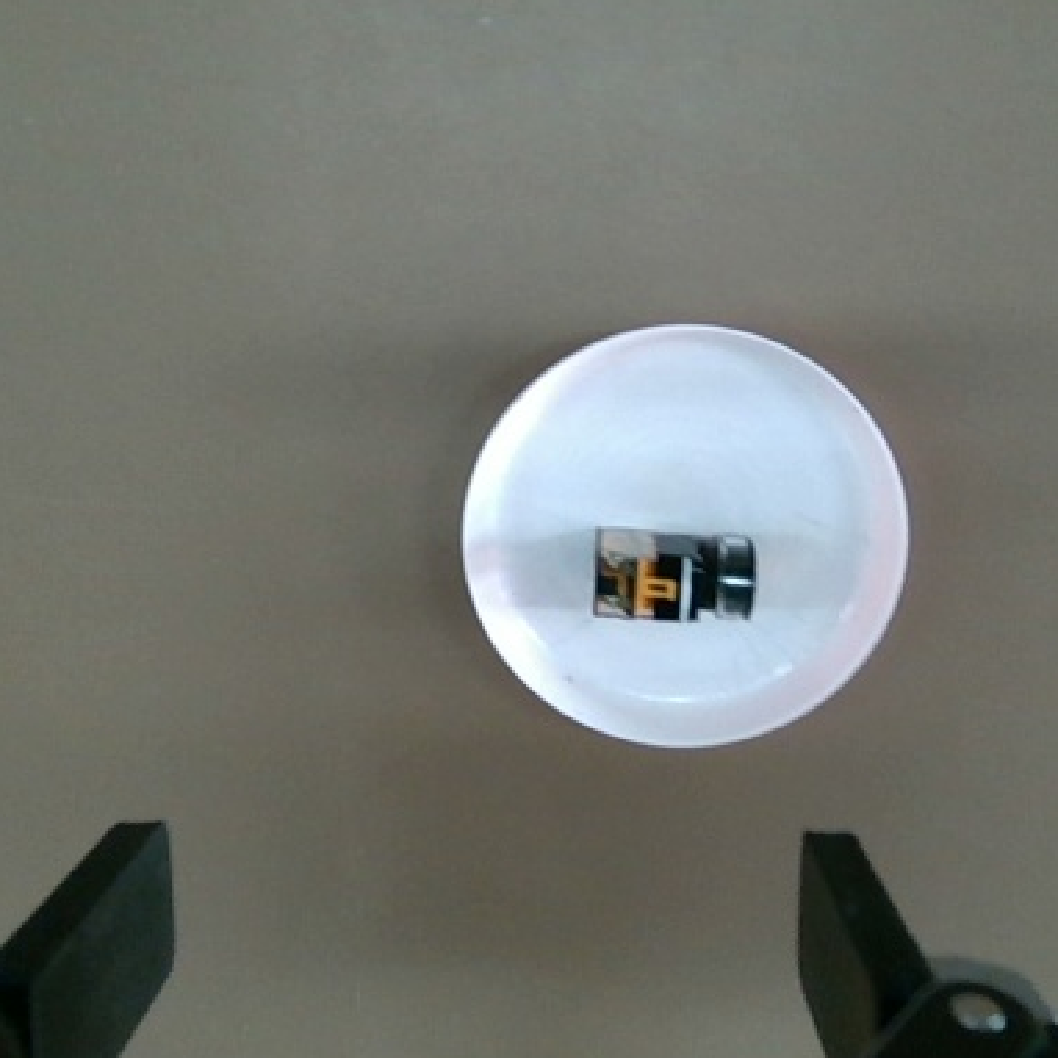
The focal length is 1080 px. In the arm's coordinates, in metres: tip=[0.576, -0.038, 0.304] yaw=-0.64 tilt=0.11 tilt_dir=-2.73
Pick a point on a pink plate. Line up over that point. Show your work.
Pink plate: at (535, 619)
Where the gripper would land: (572, 458)
Gap right in the picture ≈ -0.017 m
Gap up in the picture ≈ -0.073 m
Picture right, in the arm's axes = (cos(yaw), sin(yaw)) = (cos(-0.64), sin(-0.64)) = (0.802, -0.597)
Picture up, in the arm's axes = (-sin(yaw), cos(yaw)) = (0.597, 0.802)
Move = gap right × picture right + gap up × picture up = -0.017 × (0.802, -0.597) + (-0.073) × (0.597, 0.802) = (-0.057, -0.048) m
New position = tip + move = (0.576, -0.038) + (-0.057, -0.048) = (0.519, -0.086) m
Distance to move = √((-0.057)² + (-0.048)²) = 0.075 m
Lined up already (within 0.02 m)? 0.075 ≥ 0.02, so no
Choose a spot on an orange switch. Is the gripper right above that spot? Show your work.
Orange switch: at (674, 577)
Where the gripper would land: (572, 458)
Gap right in the picture ≈ 0.042 m
Gap up in the picture ≈ -0.043 m
Picture right, in the arm's axes = (cos(yaw), sin(yaw)) = (cos(-0.64), sin(-0.64)) = (0.802, -0.597)
Picture up, in the arm's axes = (-sin(yaw), cos(yaw)) = (0.597, 0.802)
Move = gap right × picture right + gap up × picture up = 0.042 × (0.802, -0.597) + (-0.043) × (0.597, 0.802) = (0.008, -0.060) m
New position = tip + move = (0.576, -0.038) + (0.008, -0.060) = (0.584, -0.098) m
Distance to move = √(0.008² + (-0.060)²) = 0.061 m
Lined up (within 0.02 m)? 0.061 ≥ 0.02, so no
